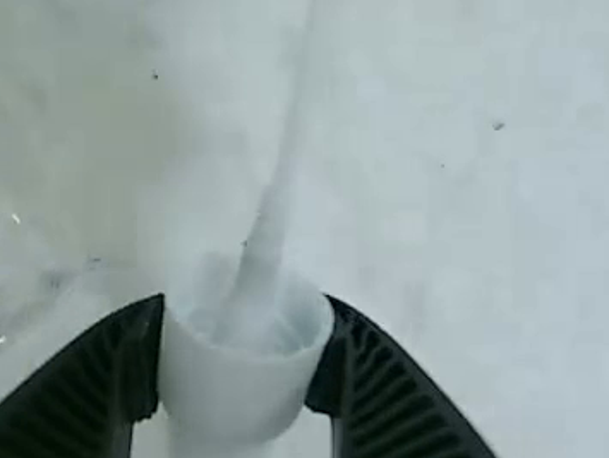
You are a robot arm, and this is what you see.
### Can you tell how far pixel (313,30) is from the camera?
5.7 inches

### how far away is pixel (397,199) from pixel (494,186)
0.8 inches

### how far is pixel (232,403) from pixel (412,23) in real life
3.0 inches

